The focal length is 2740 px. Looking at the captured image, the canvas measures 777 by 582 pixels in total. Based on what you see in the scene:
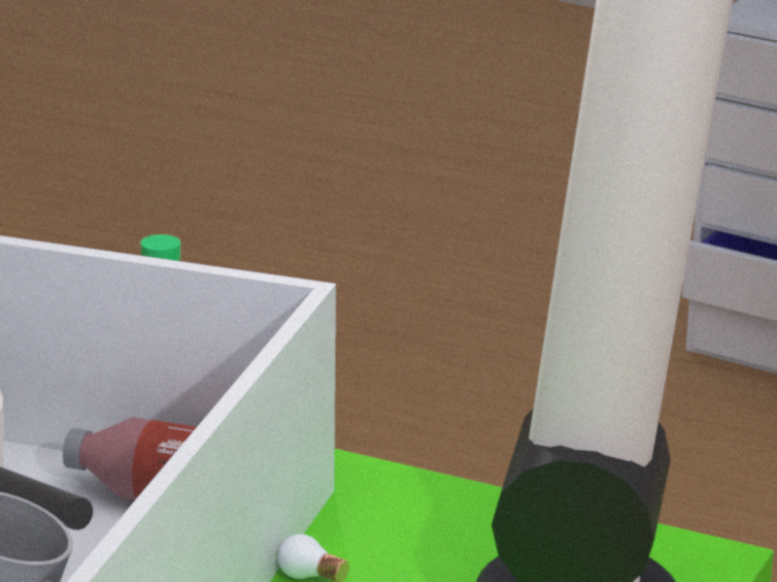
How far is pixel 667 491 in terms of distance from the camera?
3459mm

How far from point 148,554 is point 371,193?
2.70m

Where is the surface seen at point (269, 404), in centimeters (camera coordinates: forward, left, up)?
(187.4, 8.1, -7.7)

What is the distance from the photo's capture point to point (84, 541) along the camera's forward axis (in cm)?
197.2

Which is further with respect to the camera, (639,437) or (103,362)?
(103,362)

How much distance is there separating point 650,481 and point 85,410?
49.4 cm

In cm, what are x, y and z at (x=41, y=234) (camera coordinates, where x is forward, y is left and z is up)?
(418.4, 53.0, 8.7)

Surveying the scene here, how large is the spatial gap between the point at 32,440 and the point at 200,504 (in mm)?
375

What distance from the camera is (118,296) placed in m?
2.03

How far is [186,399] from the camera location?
204.8 centimetres

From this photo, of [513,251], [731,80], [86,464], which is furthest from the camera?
[513,251]

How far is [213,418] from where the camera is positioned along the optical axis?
1785 millimetres

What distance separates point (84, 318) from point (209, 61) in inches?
114.35

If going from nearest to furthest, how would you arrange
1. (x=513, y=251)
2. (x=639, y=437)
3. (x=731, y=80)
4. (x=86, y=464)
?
1. (x=639, y=437)
2. (x=86, y=464)
3. (x=731, y=80)
4. (x=513, y=251)

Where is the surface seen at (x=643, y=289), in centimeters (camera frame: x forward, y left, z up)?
(172.8, -16.1, 0.1)

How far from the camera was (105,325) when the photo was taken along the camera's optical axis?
204.4 centimetres

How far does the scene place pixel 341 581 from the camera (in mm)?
1915

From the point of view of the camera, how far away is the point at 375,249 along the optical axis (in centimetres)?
414.9

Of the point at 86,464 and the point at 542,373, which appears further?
the point at 86,464

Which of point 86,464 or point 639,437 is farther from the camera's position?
point 86,464

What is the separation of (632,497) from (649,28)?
31.2 cm

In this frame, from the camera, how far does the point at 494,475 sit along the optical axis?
3.49 meters

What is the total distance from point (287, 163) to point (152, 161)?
218 mm
